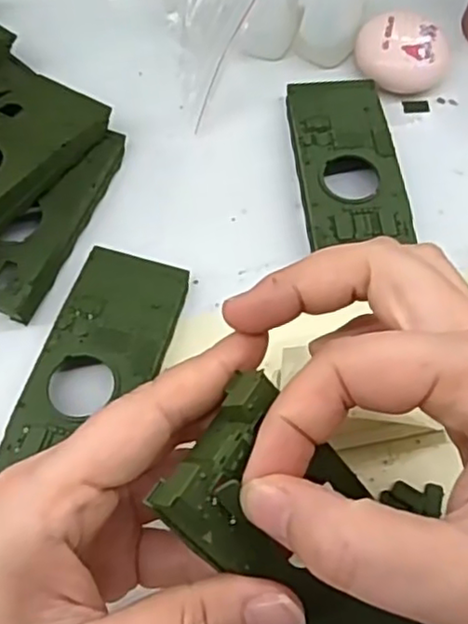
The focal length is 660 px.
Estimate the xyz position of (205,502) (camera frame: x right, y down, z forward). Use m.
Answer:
(-0.007, 0.048, 0.165)

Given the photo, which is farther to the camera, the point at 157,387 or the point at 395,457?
the point at 395,457

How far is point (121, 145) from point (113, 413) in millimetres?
182

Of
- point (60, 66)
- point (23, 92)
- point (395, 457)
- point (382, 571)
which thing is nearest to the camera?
point (382, 571)

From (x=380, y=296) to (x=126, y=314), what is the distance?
0.13 meters

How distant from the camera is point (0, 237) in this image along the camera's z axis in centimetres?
28.6

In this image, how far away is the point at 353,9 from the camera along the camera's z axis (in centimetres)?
33.6

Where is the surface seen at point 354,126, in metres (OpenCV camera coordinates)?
(0.059, -0.090, 0.318)

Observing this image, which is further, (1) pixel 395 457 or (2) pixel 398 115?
(2) pixel 398 115

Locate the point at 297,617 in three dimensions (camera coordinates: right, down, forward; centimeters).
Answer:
(1.6, 7.7, 16.3)

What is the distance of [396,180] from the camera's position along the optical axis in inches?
11.95

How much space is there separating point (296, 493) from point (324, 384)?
0.03 m

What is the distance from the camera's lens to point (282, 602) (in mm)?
164

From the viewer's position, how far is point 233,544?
170 mm

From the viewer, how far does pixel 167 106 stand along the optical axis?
13.41 inches

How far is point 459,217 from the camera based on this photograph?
318 millimetres

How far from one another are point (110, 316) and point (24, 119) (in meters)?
0.10

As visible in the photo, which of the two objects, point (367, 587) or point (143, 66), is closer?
point (367, 587)

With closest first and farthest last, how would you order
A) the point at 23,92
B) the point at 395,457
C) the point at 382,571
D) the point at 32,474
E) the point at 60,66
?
the point at 382,571 → the point at 32,474 → the point at 395,457 → the point at 23,92 → the point at 60,66

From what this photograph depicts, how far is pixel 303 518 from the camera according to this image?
0.496 feet

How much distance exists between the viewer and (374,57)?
33.4 cm

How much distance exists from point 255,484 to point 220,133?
220 millimetres

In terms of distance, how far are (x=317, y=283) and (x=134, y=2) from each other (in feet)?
0.85
